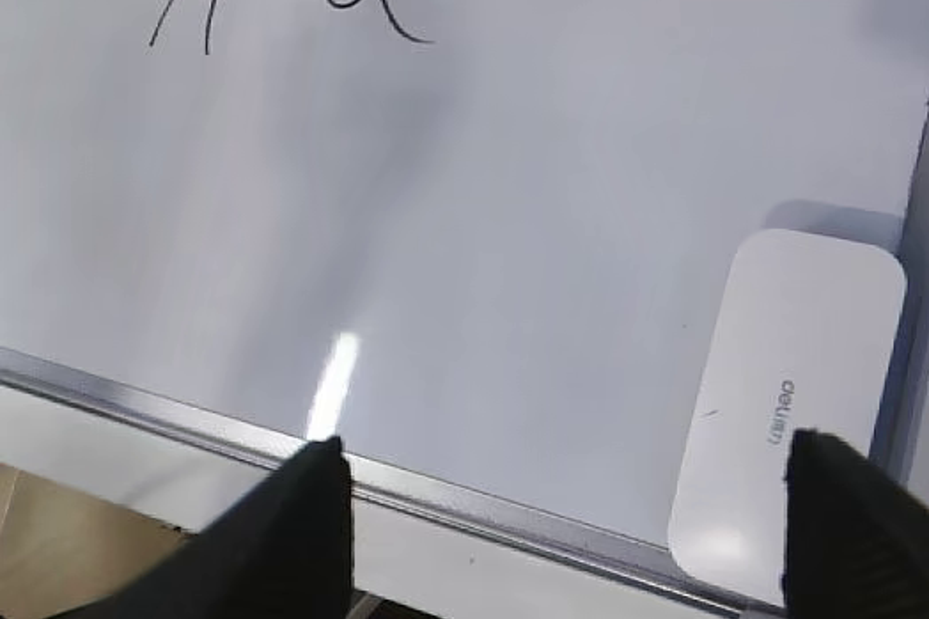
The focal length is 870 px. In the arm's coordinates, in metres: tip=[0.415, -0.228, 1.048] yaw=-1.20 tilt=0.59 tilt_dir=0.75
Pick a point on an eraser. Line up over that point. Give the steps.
Eraser: at (780, 410)
Where the gripper would land: (684, 436)
Offset right in the picture ≈ 0.035 m
Offset up in the picture ≈ 0.010 m
Picture right, in the arm's axes = (cos(yaw), sin(yaw)) = (cos(-1.20), sin(-1.20)) = (0.362, -0.932)
Picture up, in the arm's axes = (-sin(yaw), cos(yaw)) = (0.932, 0.362)
Move = offset right × picture right + offset up × picture up = 0.035 × (0.362, -0.932) + 0.010 × (0.932, 0.362) = (0.022, -0.029) m
New position = tip + move = (0.415, -0.228) + (0.022, -0.029) = (0.437, -0.257) m
Length of the move = √(0.022² + (-0.029)²) = 0.036 m
Lined up before moving (within 0.02 m)? 0.036 ≥ 0.02, so no
